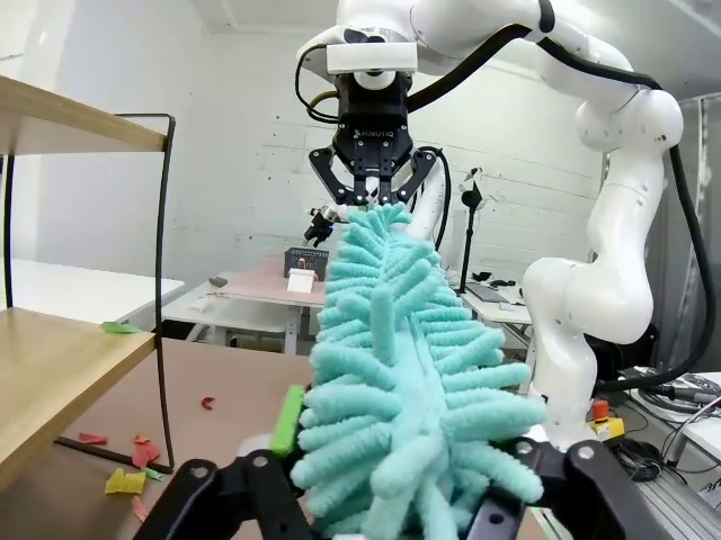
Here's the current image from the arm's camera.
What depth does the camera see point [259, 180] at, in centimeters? That's 315.8 centimeters.
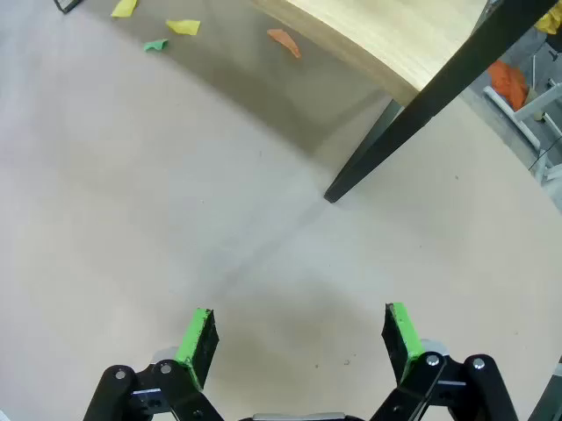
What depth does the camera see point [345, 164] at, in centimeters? That's 27.5 centimeters.
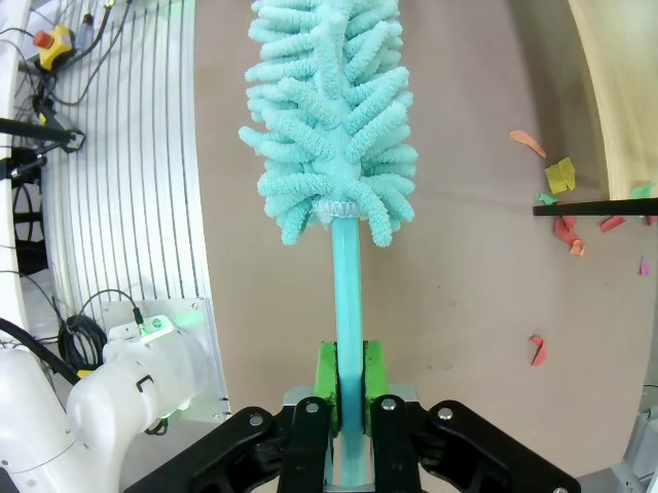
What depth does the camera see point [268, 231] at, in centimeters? That's 43.0 centimeters.
